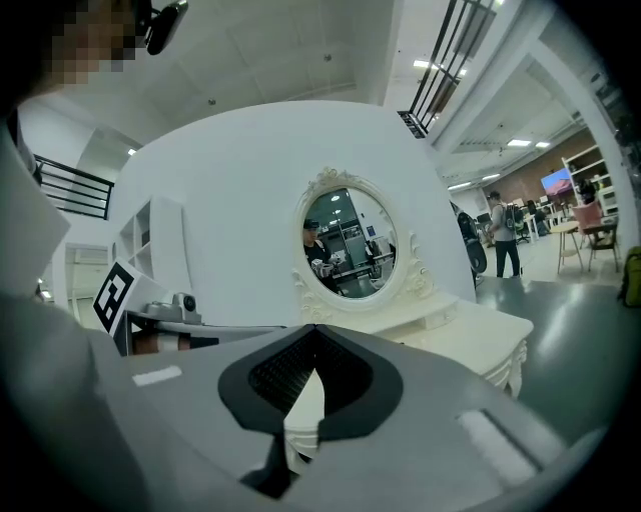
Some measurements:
The point at (x=235, y=314) has a depth from the camera of 0.775 m.
In the depth comparison of the point at (x=424, y=205) and the point at (x=337, y=364), the closer one is the point at (x=337, y=364).
The direct distance between the point at (x=262, y=225) and the point at (x=334, y=223) works out to 0.369 m.
From where the picture was taken, the point at (x=262, y=225) is about 0.763 m away.
The z-distance from the camera to the point at (x=184, y=245) is 0.855 m.
From the viewpoint of this photo, the point at (x=334, y=223) is 0.728 m away.
From where the picture was taken, the point at (x=250, y=168) is about 0.793 m away.
